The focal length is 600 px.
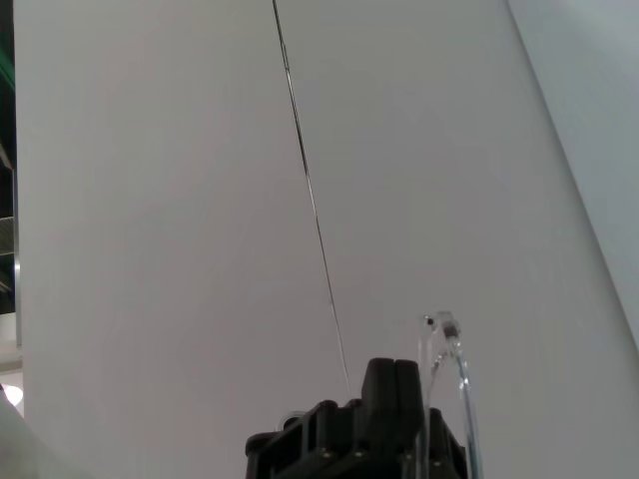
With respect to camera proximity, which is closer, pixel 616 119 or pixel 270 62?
pixel 616 119

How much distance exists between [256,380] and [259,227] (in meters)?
0.184

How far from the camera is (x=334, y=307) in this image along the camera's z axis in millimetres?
720

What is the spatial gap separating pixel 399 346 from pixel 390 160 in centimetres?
23.6

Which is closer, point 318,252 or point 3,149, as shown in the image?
point 318,252

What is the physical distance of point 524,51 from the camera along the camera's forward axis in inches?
32.48

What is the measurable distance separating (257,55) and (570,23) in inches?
15.28

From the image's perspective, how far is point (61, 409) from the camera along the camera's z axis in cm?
67.6

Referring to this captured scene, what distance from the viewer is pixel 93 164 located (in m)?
0.755

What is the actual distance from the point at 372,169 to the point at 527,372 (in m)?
0.308

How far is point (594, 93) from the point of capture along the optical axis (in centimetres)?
70.0

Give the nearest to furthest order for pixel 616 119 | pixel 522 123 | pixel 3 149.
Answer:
pixel 616 119 < pixel 522 123 < pixel 3 149

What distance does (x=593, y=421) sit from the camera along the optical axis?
0.701 m

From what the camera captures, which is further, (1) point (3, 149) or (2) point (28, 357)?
(1) point (3, 149)

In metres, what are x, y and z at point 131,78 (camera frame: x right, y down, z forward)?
(-0.252, -0.210, 0.788)

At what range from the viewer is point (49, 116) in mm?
768

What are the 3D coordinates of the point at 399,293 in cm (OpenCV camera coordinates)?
(8.9, 6.4, 72.8)

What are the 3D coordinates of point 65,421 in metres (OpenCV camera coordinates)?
(-0.287, 0.199, 0.672)

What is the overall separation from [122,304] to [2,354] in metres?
0.979

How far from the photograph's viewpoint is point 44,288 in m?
0.712

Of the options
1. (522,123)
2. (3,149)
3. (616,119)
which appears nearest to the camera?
(616,119)

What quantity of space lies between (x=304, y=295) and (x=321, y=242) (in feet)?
0.228

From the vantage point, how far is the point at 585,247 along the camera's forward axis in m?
0.754
